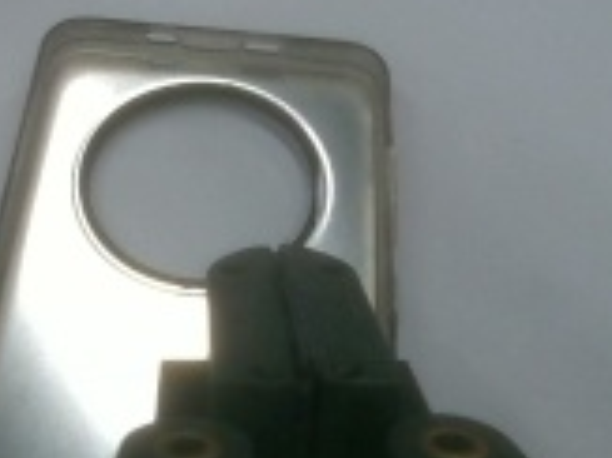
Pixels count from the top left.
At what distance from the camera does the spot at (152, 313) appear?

16.0 centimetres

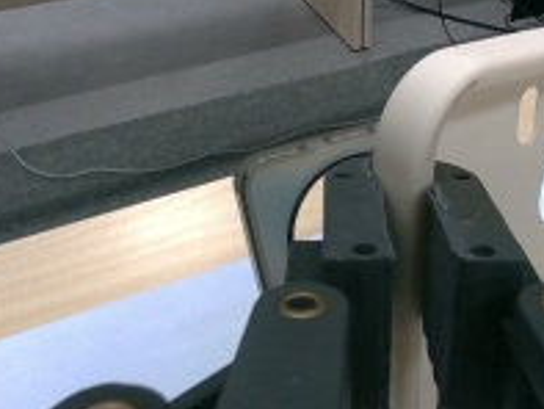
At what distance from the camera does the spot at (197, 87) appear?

175.4 centimetres

